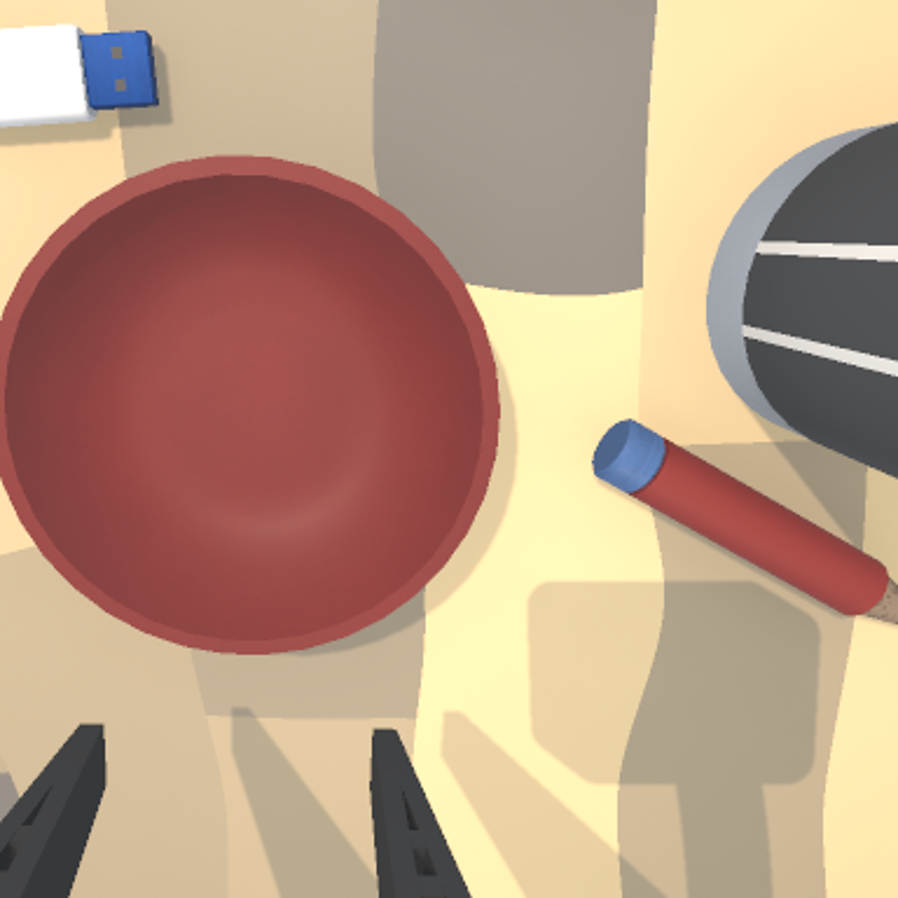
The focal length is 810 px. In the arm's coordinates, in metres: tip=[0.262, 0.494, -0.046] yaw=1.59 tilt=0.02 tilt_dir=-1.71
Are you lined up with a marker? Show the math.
Marker: at (751, 525)
Spot straight below the gripper: (264, 604)
Gap right in the picture: about 0.098 m
Gap up in the picture: about 0.026 m
Picture right, in the arm's axes = (cos(yaw), sin(yaw)) = (cos(1.59), sin(1.59)) = (-0.019, 1.000)
Picture up, in the arm's axes = (-sin(yaw), cos(yaw)) = (-1.000, -0.019)
Move = gap right * picture right + gap up * picture up = 0.098 * (-0.019, 1.000) + 0.026 * (-1.000, -0.019) = (-0.028, 0.098) m
New position = tip + move = (0.262, 0.494) + (-0.028, 0.098) = (0.234, 0.592) m
Distance to move = sqrt((-0.028)^2 + 0.098^2) = 0.102 m
Lined up (within 0.02 m)? 0.102 >= 0.02, so no
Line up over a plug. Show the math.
Plug: at (19, 76)
Spot straight below the gripper: (264, 604)
Gap right in the picture: about -0.044 m
Gap up in the picture: about 0.105 m
Picture right, in the arm's axes = (cos(yaw), sin(yaw)) = (cos(1.59), sin(1.59)) = (-0.019, 1.000)
Picture up, in the arm's axes = (-sin(yaw), cos(yaw)) = (-1.000, -0.019)
Move = gap right * picture right + gap up * picture up = -0.044 * (-0.019, 1.000) + 0.105 * (-1.000, -0.019) = (-0.104, -0.046) m
New position = tip + move = (0.262, 0.494) + (-0.104, -0.046) = (0.158, 0.448) m
Distance to move = sqrt((-0.104)^2 + (-0.046)^2) = 0.114 m
Lined up already (within 0.02 m)? 0.114 >= 0.02, so no
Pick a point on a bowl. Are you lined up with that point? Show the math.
Bowl: at (244, 405)
Spot straight below the gripper: (264, 604)
Gap right in the picture: about -0.004 m
Gap up in the picture: about 0.045 m
Picture right, in the arm's axes = (cos(yaw), sin(yaw)) = (cos(1.59), sin(1.59)) = (-0.019, 1.000)
Picture up, in the arm's axes = (-sin(yaw), cos(yaw)) = (-1.000, -0.019)
Move = gap right * picture right + gap up * picture up = -0.004 * (-0.019, 1.000) + 0.045 * (-1.000, -0.019) = (-0.045, -0.005) m
New position = tip + move = (0.262, 0.494) + (-0.045, -0.005) = (0.217, 0.489) m
Distance to move = sqrt((-0.045)^2 + (-0.005)^2) = 0.045 m
Lined up (within 0.02 m)? 0.045 >= 0.02, so no
